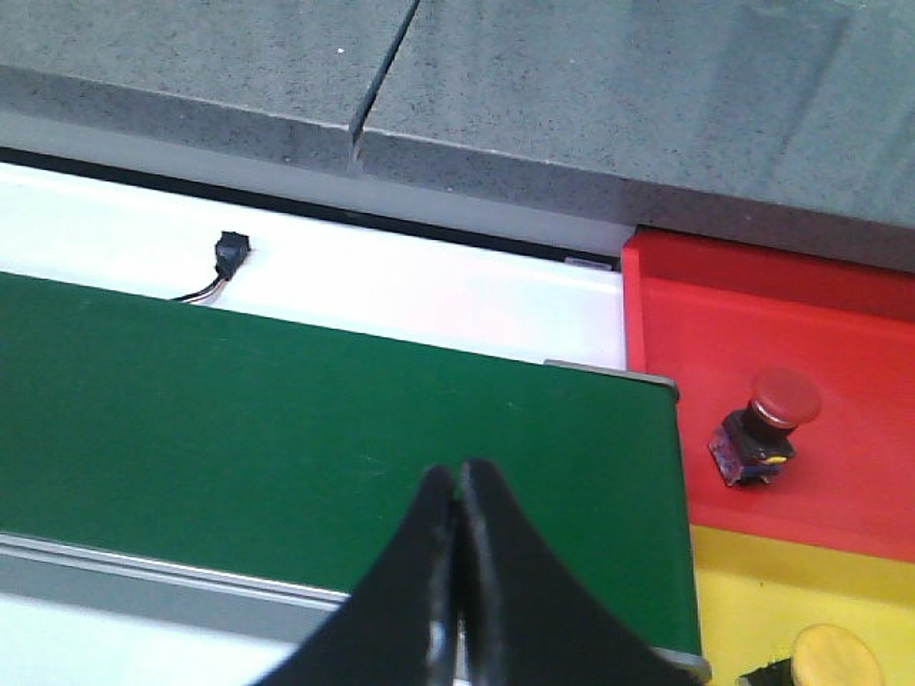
Please report the distance between the lens and the red tray at (719, 310). (in centimetres) Format: JSON
Answer: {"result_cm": 55.5}
The red button at (787, 396) width? (in centimetres) Format: JSON
Answer: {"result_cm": 3.7}
the red button at (787, 396) vs the yellow button at (831, 656), which is further away
Format: JSON
Answer: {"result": "red button"}
What's the length of the vector from the yellow button at (831, 656) to the red button at (787, 396)? (in centimetres) Format: JSON
Answer: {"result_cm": 14.3}
